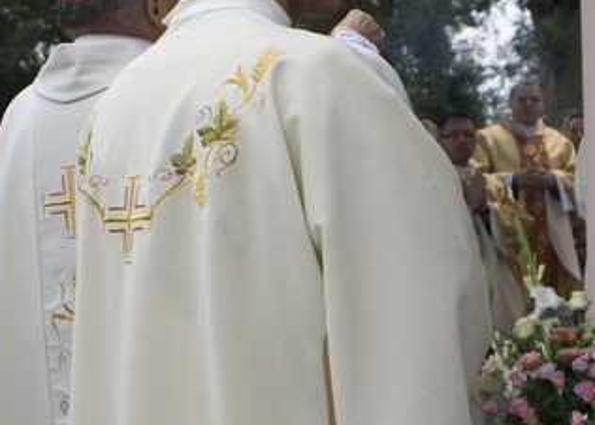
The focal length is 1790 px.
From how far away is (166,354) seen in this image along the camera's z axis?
108 inches

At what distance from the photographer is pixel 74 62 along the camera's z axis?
3788mm

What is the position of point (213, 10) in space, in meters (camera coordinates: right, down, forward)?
(-0.13, -0.32, 2.84)

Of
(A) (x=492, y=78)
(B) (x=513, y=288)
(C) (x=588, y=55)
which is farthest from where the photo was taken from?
(A) (x=492, y=78)

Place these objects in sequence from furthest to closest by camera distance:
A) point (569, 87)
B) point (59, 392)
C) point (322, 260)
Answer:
point (569, 87)
point (59, 392)
point (322, 260)

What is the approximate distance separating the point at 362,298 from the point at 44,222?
1.32 m

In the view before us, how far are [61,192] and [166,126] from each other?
101cm

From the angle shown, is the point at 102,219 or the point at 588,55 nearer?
the point at 102,219

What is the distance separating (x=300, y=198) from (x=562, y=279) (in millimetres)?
7030

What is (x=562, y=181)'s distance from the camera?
30.9ft

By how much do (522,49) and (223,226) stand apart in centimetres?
3259

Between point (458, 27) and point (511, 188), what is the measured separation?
26766 mm

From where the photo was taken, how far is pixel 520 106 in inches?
387

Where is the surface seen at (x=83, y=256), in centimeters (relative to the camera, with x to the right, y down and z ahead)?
(-35, 7, 294)

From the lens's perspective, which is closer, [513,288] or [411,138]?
[411,138]

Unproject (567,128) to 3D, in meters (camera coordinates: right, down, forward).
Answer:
(1.64, -0.51, 10.82)

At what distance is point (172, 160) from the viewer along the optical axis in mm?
2754

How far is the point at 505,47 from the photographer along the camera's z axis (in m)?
34.7

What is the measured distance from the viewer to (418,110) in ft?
110

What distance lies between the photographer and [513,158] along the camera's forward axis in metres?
9.81

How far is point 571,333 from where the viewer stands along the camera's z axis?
18.6 feet

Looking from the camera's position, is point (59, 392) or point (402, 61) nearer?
point (59, 392)

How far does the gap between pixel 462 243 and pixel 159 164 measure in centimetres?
49
